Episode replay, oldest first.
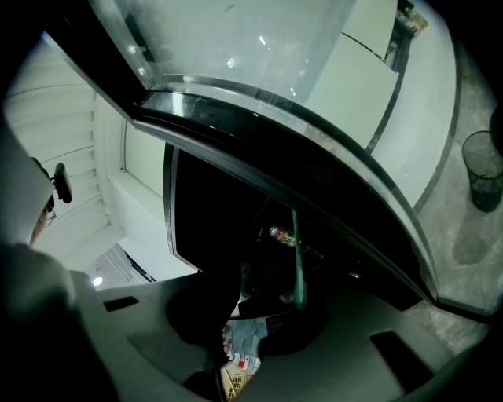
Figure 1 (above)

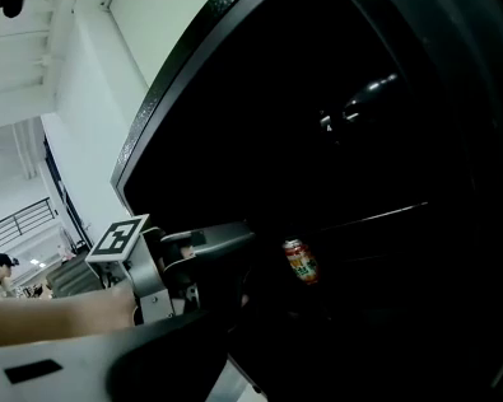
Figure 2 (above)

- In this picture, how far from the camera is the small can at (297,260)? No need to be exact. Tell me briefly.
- Roughly 374 millimetres from the viewpoint.
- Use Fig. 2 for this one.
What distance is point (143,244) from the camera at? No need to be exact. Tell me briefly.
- It's about 159 millimetres away.
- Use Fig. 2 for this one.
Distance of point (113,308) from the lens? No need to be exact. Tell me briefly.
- Roughly 134 millimetres.
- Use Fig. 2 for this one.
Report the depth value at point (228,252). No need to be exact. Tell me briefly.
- 186 millimetres, roughly.
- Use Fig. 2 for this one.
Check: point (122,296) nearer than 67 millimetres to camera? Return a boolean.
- false
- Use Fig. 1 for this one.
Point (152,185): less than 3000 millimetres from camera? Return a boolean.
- true
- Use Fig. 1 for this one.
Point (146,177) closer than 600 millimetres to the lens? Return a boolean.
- false
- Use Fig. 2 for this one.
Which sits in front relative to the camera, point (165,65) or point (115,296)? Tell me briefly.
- That would be point (165,65).
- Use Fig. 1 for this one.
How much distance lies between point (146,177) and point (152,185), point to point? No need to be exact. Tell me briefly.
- roughly 120 millimetres
